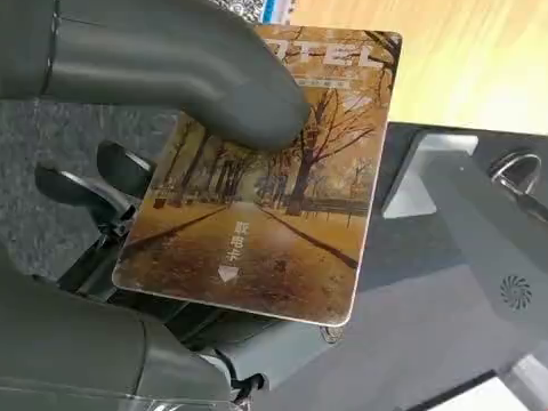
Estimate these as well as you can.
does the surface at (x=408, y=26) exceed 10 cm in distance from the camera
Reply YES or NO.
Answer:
YES.
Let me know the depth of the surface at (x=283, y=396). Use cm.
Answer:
212.6 cm.
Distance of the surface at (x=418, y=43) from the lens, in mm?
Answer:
248 mm.
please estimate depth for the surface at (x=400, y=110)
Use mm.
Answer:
271 mm.
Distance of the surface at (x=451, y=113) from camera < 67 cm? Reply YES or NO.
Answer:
YES.
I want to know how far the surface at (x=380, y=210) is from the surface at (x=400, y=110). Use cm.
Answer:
142.1 cm.
